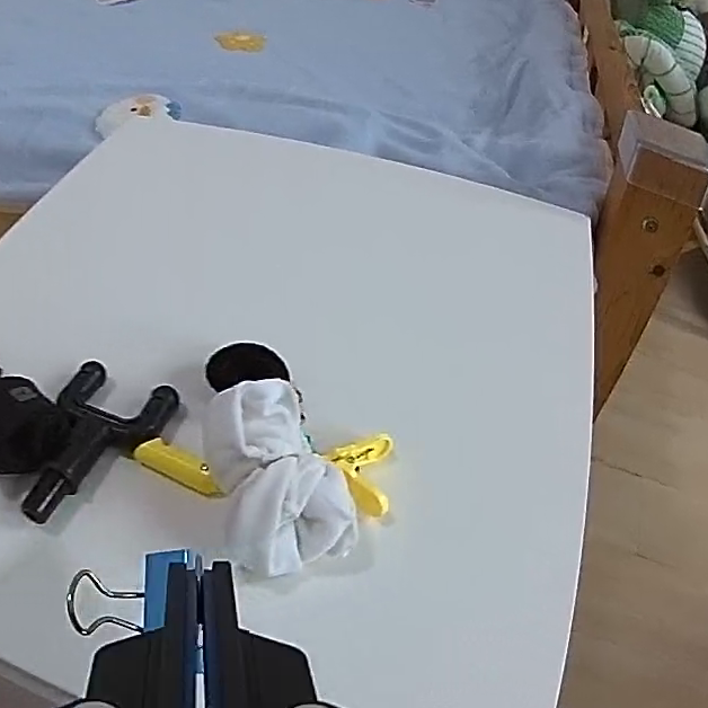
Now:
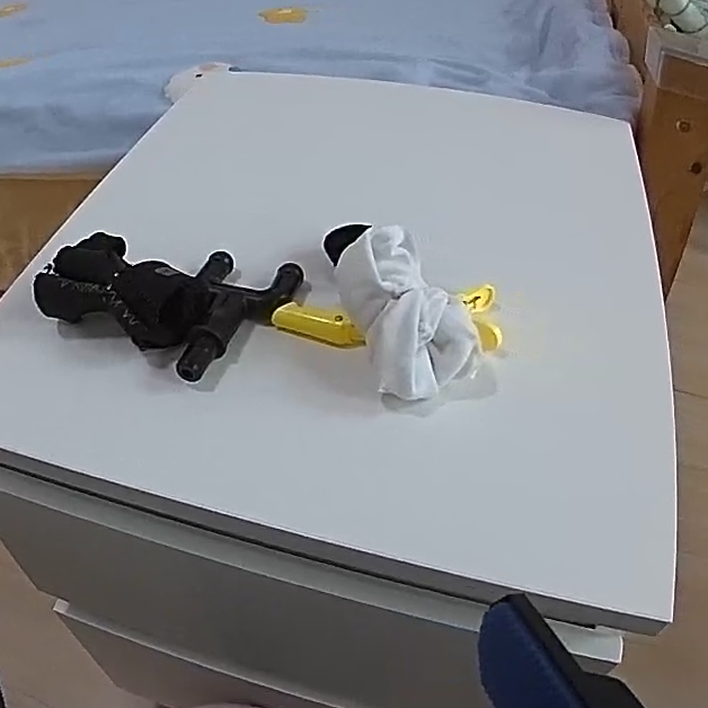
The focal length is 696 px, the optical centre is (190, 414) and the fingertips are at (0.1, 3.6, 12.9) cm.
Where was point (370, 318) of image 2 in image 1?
[232, 483]
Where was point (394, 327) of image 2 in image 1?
[255, 502]
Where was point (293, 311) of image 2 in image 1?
[158, 449]
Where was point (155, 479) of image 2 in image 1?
out of view
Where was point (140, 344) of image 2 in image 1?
out of view
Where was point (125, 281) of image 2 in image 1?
out of view
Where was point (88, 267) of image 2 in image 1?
out of view
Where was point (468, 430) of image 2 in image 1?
[331, 612]
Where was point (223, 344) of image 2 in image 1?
[76, 482]
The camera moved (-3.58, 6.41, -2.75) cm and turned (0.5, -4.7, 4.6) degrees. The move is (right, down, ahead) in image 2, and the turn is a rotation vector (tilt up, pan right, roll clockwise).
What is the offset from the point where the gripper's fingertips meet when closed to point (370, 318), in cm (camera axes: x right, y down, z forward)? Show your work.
Match in image 1: (232, 483)
Lens distortion: small
Corrected for the turn = (232, 483) rotated by (-0.5, 4.7, -4.6) degrees = (295, 484)
Shift in y = 484 − 318 = 166 px
Pixels from centre = 484 − 414 = 70 px
Depth = (focal length × move down − pixels from centre × move ahead) / shift = (696 × 6.41 − 70 × (-2.75)) / 166 = (4461.36 − (-192.5)) / 166 = 4653.86 / 166 = 28.0 cm
Right of the camera ≈ 7.5 cm
Down from the camera ≈ -4.0 cm
Offset = (right, down, depth) − fingertips = (7.5, -4.0, 28.0) − (0.1, 3.6, 12.9) = (7.4, -7.6, 15.1) cm
If I closed now, would that point be between the fingertips? no
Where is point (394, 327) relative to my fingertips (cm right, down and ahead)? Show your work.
Match in image 1: (255, 502)
Lens distortion: small
Corrected for the turn = (255, 502) rotated by (-0.5, 4.7, -4.6) degrees = (320, 501)
Shift in y = 501 − 327 = 174 px
Pixels from centre = 501 − 414 = 87 px
Depth = (focal length × move down − pixels from centre × move ahead) / shift = (696 × 6.41 − 87 × (-2.75)) / 174 = (4461.36 − (-239.25)) / 174 = 4700.61 / 174 = 27.0 cm
Right of the camera ≈ 8.2 cm
Down from the camera ≈ -3.5 cm
Offset = (right, down, depth) − fingertips = (8.2, -3.5, 27.0) − (0.1, 3.6, 12.9) = (8.1, -7.1, 14.1) cm
If I closed now, would that point be between the fingertips? no
